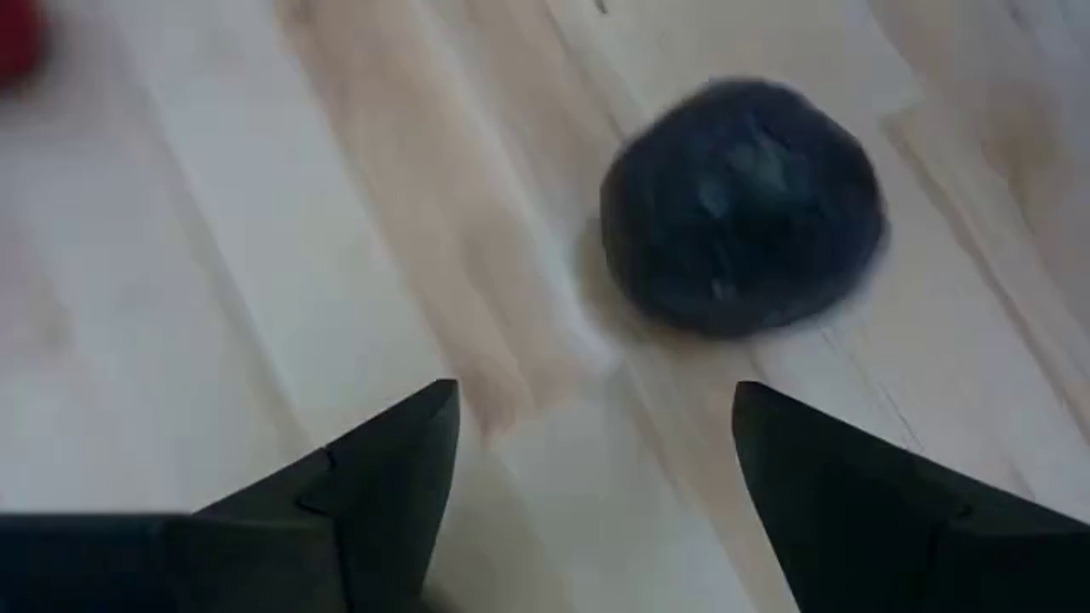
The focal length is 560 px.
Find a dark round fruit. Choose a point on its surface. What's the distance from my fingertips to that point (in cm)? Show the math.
Where the fingertips would meet: at (600, 405), depth ≈ 10.9 cm
Dark round fruit: at (743, 201), depth ≈ 10.9 cm
Forward = object depth - fingertip depth = 10.9 - 10.9 = 0.0 cm
Right of the fingertips ≈ 2.8 cm
Down from the fingertips ≈ -4.0 cm
Distance = sqrt(forward^2 + right^2 + down^2) = sqrt(0.0^2 + 2.8^2 + (-4.0)^2) = 4.9 cm
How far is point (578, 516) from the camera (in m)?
0.147
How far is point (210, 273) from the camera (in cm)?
15.1
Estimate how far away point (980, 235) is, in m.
0.168
